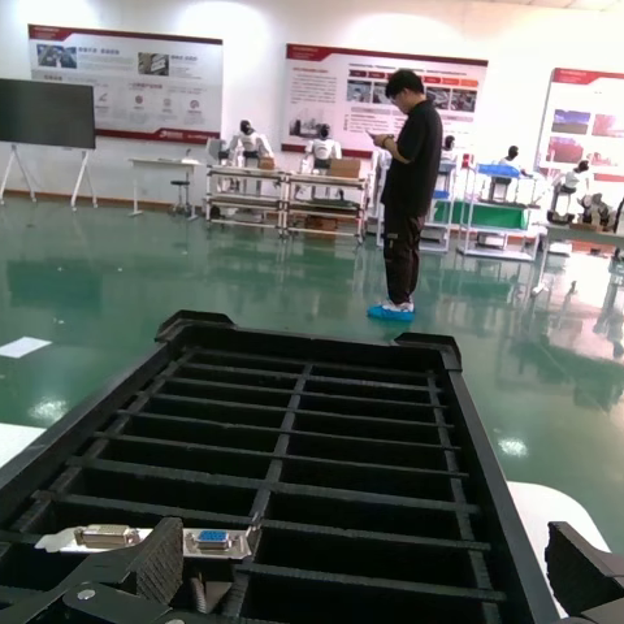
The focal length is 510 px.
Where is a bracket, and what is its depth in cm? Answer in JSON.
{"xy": [221, 542], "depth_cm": 30.4}
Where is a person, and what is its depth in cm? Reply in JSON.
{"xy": [408, 183], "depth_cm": 297.7}
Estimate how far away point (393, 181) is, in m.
3.036
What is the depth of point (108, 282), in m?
3.850
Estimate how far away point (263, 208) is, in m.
6.233
